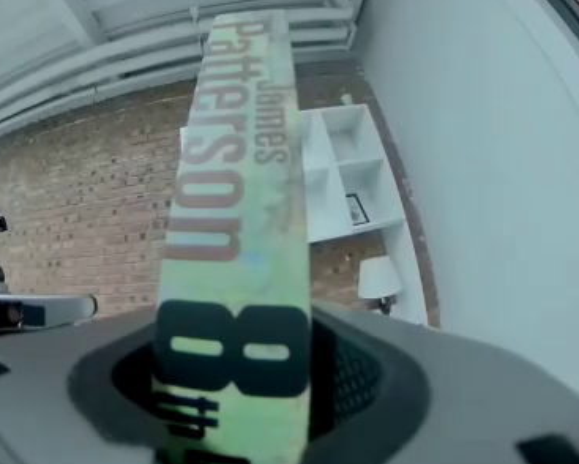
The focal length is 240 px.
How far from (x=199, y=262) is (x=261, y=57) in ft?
0.307

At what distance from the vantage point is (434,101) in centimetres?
109.7

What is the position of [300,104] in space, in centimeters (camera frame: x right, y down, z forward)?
(10.0, -85.9, 148.9)

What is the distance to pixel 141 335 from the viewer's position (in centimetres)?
6.6

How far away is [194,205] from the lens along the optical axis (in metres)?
0.074

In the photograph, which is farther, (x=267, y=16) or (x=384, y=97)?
(x=384, y=97)

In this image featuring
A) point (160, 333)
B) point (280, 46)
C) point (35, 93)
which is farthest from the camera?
point (35, 93)

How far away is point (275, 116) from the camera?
87 mm

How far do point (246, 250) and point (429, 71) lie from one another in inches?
59.05

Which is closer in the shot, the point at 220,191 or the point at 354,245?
the point at 220,191

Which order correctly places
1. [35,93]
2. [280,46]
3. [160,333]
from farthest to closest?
[35,93], [280,46], [160,333]

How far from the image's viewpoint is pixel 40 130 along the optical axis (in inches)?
47.25

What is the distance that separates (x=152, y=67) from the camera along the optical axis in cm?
122.4

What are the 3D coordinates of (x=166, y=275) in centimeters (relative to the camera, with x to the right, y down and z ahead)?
(-3.8, 1.5, 6.9)

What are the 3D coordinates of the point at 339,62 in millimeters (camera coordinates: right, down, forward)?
(453, -1306, 1595)

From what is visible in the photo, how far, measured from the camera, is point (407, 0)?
0.919 meters

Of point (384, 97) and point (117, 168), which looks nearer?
point (117, 168)

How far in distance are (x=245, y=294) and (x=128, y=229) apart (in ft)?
4.997

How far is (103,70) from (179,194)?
183.4 centimetres

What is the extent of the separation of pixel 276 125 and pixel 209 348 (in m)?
0.080

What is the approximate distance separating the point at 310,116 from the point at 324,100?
482 mm

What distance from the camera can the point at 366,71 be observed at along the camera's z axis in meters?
1.576

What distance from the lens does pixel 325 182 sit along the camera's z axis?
1.203 meters
